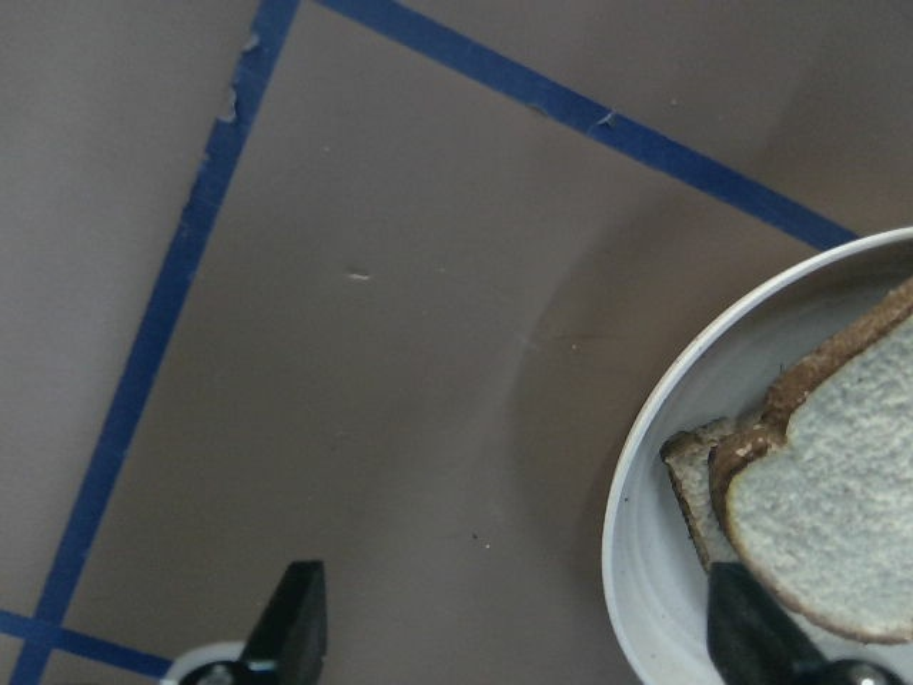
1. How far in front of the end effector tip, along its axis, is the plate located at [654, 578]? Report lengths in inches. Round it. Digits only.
3
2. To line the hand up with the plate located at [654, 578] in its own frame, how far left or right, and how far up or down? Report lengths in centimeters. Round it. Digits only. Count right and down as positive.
[6, 4]
